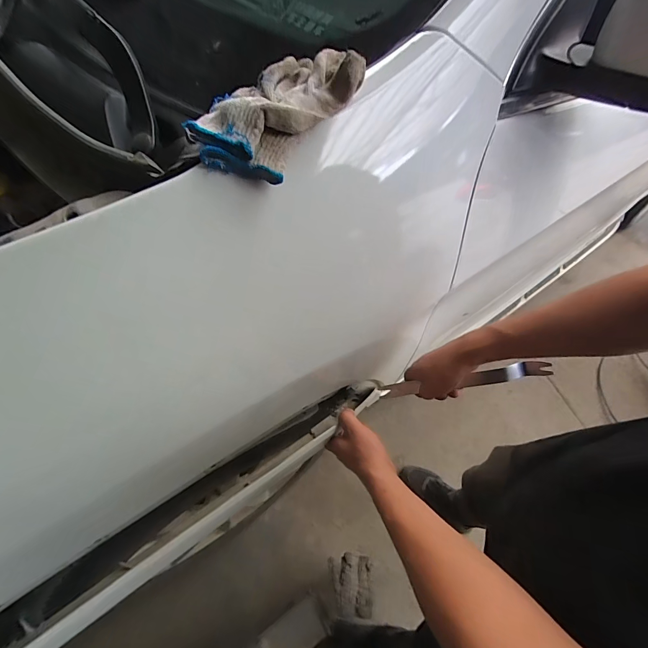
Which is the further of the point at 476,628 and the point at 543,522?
the point at 543,522

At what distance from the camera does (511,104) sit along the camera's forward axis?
430mm

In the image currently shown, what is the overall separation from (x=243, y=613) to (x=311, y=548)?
0.803ft

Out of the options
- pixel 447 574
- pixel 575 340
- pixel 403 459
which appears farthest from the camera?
pixel 403 459

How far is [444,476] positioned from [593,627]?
1089mm

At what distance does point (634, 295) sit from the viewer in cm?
32.9

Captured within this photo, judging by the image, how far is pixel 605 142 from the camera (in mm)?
864

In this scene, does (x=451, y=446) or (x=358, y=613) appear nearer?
(x=358, y=613)

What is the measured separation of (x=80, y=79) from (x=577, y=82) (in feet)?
2.17

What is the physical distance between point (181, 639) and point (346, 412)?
0.88 m

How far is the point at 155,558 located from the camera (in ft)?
1.29

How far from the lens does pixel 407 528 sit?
0.32 metres

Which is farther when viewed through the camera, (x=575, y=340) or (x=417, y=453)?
(x=417, y=453)

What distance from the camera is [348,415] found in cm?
47.7

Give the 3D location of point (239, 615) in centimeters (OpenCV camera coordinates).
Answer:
(-22.9, 79.1, 89.6)

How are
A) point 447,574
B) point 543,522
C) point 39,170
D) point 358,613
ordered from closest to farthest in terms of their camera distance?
point 447,574, point 543,522, point 39,170, point 358,613

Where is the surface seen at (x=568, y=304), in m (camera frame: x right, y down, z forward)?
(0.267, -0.021, 0.360)

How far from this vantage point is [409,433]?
128.0 centimetres

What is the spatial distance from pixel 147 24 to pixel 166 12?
31 millimetres

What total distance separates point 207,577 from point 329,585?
0.36 meters

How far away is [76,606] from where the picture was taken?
382mm

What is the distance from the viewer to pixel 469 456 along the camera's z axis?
4.155ft

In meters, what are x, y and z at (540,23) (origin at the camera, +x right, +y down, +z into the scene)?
(0.257, -0.357, 0.392)
